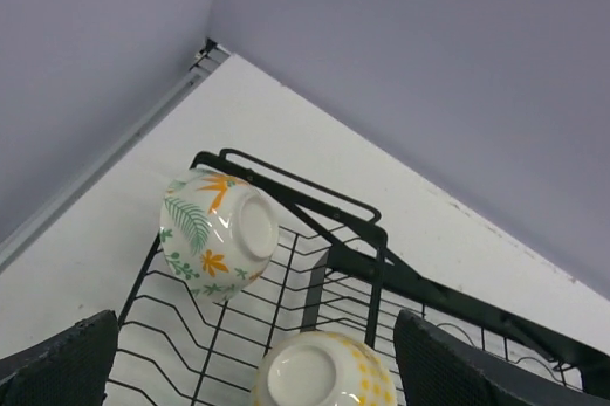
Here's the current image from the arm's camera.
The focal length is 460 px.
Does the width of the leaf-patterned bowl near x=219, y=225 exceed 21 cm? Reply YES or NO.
NO
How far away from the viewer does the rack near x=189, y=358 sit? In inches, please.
18.2 in
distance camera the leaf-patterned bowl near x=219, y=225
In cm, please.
34.6 cm
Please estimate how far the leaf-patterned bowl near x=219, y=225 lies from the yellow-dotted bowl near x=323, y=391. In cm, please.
14.3 cm
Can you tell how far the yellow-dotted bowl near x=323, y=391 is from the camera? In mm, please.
315 mm
